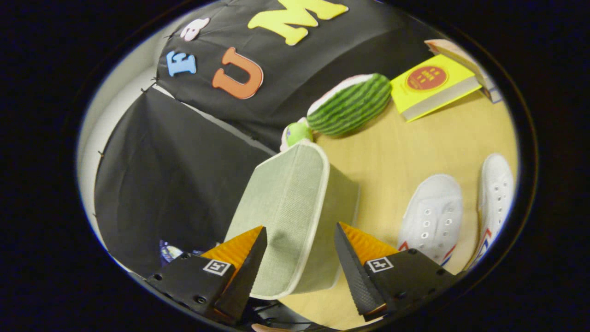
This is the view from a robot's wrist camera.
Tell me the distance from the camera to point (345, 200). Answer in mm. 235 mm.
I want to know how far point (249, 162) is from point (183, 223). Answer in mm. 700 mm.
How far is point (183, 223) from where the picture was taken? Answer in mm. 685 mm.
Are the camera and point (228, 176) less than 2100 mm apart? Yes.
Tell me the distance from the camera to point (350, 186). Answer in mm. 260 mm.
How far does point (249, 162) lie from the point of view of this shot? Answer in mm. 959 mm.
Compute the depth of point (215, 110) in camera coordinates. Answer in mm. 782 mm.
Give me the range from the camera to point (399, 242). Answer in mm. 157 mm.
